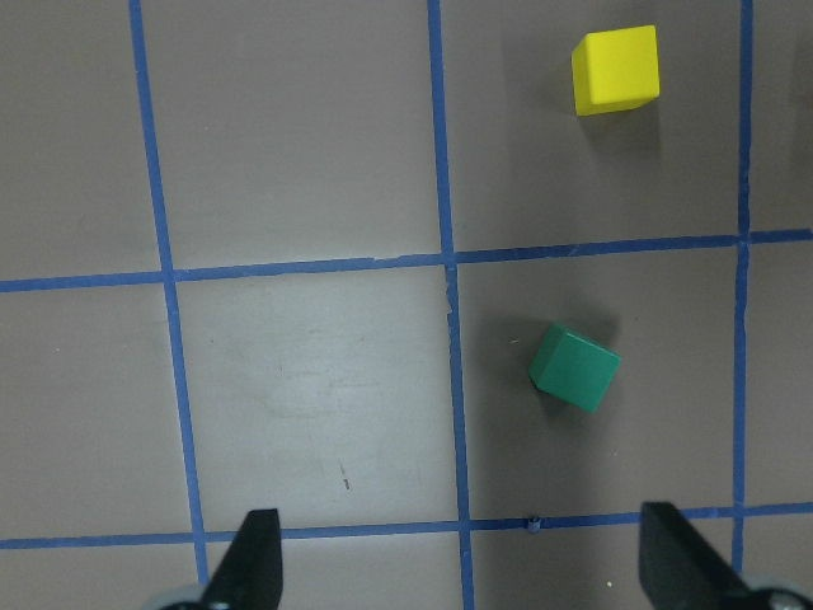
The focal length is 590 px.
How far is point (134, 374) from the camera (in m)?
0.531
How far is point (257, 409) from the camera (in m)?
0.534
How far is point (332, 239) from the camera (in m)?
0.499
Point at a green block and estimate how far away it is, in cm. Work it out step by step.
Location: (574, 369)
Endpoints: (538, 351), (608, 385)
Apparent span = sqrt((608 - 538)**2 + (385 - 351)**2) = 78 px
Physical span ~ 6.1 cm
Depth = focal length * physical span / apparent span = 590 * 6.1 / 78 = 46.1 cm
